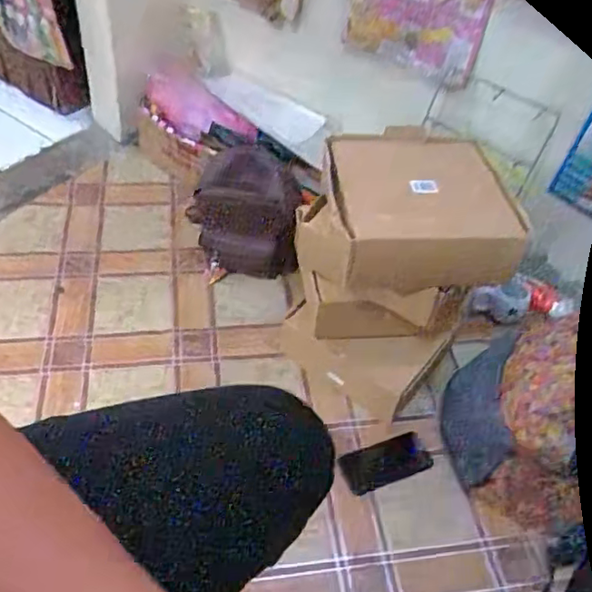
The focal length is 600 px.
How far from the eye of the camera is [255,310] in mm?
1277

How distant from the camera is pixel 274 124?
58.70 inches

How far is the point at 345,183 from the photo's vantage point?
102.1 cm

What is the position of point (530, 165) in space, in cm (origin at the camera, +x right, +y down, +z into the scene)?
(44.9, -24.9, 114.5)

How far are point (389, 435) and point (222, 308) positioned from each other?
453 millimetres

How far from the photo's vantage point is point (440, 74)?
3.835 ft

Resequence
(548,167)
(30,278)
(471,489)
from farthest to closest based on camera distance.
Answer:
(30,278)
(548,167)
(471,489)

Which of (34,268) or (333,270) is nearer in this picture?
(333,270)

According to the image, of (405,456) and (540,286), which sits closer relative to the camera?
(405,456)

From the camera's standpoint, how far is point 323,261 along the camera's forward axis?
3.361 feet

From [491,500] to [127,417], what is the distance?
0.72 metres

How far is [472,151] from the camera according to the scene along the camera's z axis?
0.97 m

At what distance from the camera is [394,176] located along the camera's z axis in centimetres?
101.3

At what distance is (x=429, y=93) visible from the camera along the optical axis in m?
1.25

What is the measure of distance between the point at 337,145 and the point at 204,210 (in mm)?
528

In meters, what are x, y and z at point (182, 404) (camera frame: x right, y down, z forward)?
(-0.094, 0.090, 0.496)

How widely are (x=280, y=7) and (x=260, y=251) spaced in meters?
0.60

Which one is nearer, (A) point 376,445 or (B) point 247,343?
(A) point 376,445

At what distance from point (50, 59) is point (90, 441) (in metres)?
1.54

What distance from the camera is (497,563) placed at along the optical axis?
0.94 m

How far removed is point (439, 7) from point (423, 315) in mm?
568

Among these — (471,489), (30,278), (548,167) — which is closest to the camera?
(471,489)

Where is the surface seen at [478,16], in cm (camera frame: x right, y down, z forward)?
(32.0, -49.1, 105.2)
